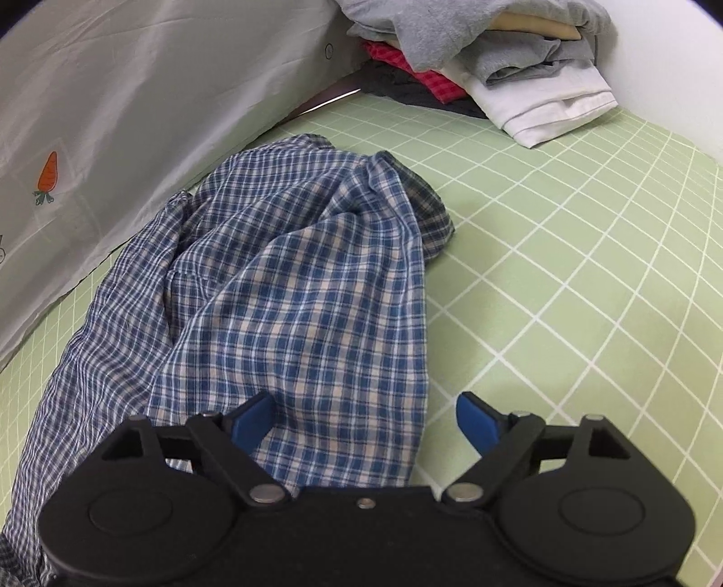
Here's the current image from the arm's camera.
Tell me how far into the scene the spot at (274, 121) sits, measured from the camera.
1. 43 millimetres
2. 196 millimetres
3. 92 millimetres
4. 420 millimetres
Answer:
4.
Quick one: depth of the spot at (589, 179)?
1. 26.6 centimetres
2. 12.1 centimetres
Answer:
1.
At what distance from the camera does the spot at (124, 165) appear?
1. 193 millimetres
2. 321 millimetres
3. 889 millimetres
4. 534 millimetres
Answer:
2.
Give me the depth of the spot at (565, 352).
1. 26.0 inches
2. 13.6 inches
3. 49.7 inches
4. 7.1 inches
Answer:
4.
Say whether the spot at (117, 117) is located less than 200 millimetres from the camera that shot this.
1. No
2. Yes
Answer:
1.
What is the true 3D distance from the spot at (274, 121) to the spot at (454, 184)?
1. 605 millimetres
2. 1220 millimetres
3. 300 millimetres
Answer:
3.
